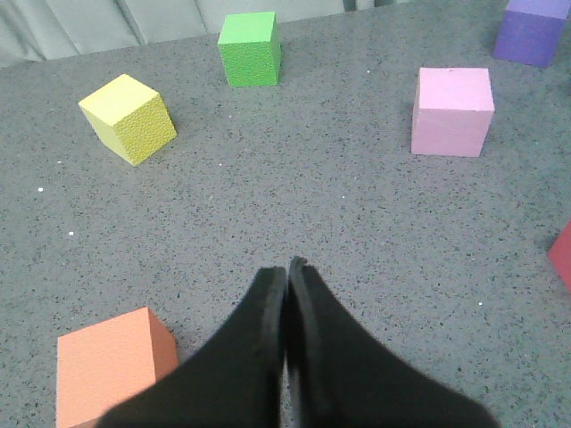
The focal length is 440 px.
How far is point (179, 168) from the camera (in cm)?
46.1
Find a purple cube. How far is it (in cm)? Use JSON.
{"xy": [533, 22], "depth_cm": 46.3}
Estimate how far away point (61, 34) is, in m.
0.61
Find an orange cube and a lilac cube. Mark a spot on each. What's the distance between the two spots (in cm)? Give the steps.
Orange cube: pixel (110, 360), depth ≈ 27.7 cm
Lilac cube: pixel (452, 113), depth ≈ 38.7 cm
Difference across the image ≈ 31.1 cm
Depth difference = 38.7 - 27.7 = 11.0 cm
Straight-line distance = √(difference across the image² + depth difference²) = √(31.1² + 11.0²) = 33.0 cm
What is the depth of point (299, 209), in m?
0.41
